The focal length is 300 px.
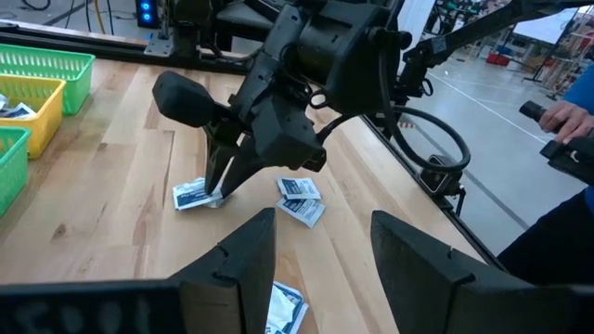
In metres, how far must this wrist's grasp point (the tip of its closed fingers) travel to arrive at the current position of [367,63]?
0.149

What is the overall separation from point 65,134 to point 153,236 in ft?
0.745

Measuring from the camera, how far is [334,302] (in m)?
0.291

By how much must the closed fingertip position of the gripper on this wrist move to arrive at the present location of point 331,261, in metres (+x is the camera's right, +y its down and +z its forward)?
(0.026, 0.078, 0.222)

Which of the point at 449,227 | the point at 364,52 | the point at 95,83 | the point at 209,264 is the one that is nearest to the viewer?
the point at 209,264

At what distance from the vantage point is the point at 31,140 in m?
0.342

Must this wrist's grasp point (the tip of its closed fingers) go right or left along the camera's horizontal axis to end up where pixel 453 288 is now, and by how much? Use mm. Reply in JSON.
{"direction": "right", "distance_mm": 21}

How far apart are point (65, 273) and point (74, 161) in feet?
0.547

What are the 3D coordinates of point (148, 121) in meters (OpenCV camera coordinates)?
(-0.241, -0.083, 0.478)

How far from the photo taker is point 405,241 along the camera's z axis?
0.262ft

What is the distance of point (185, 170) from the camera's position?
402 mm

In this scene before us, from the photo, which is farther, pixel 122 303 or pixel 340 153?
pixel 340 153

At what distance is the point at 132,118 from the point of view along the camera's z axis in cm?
47.5

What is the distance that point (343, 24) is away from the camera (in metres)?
0.213

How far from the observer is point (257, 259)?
7.5 cm

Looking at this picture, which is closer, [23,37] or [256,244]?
[256,244]

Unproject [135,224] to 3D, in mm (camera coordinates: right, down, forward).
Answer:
(-172, 55, 316)

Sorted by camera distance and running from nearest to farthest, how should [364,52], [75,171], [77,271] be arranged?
1. [364,52]
2. [77,271]
3. [75,171]

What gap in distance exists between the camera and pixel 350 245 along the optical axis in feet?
1.171

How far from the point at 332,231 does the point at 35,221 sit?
0.310m

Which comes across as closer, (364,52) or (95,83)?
(364,52)

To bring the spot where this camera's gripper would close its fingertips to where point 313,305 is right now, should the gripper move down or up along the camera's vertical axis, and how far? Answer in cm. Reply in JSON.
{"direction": "down", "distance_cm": 10.6}

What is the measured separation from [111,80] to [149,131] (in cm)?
19.8

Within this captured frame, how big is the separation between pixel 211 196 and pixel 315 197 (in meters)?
0.136

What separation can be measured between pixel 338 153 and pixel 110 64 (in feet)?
1.643

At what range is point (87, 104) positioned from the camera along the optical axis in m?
0.480

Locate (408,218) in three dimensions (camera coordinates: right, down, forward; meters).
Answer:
(0.152, 0.063, 0.416)
